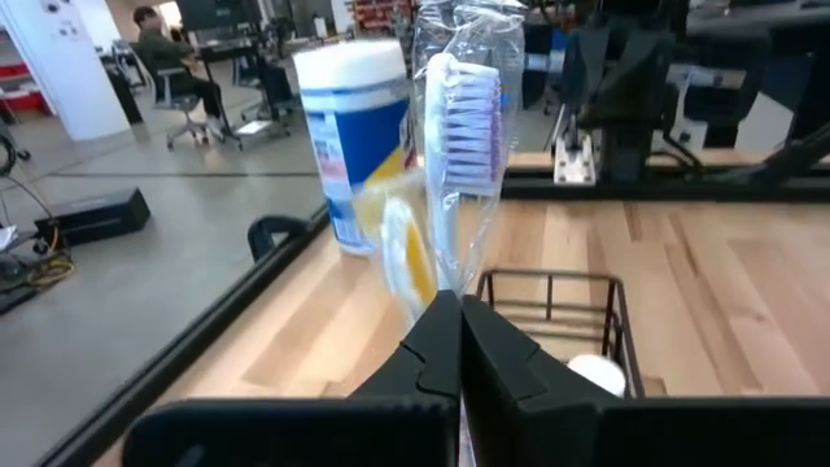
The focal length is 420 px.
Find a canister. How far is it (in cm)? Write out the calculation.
Location: (354, 142)
Edge pixels: (315, 156), (403, 139)
Apparent size = sqrt((403 - 315)^2 + (156 - 139)^2) = 90 px
Actual size: about 9.1 cm
Depth = focal length * actual size / apparent size = 420 * 9.1 / 90 = 42.5 cm
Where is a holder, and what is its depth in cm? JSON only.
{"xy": [564, 331], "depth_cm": 33.4}
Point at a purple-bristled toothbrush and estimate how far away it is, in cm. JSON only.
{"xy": [463, 142], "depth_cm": 12.0}
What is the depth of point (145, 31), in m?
3.627
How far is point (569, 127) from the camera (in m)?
0.641
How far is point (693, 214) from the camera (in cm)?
46.6
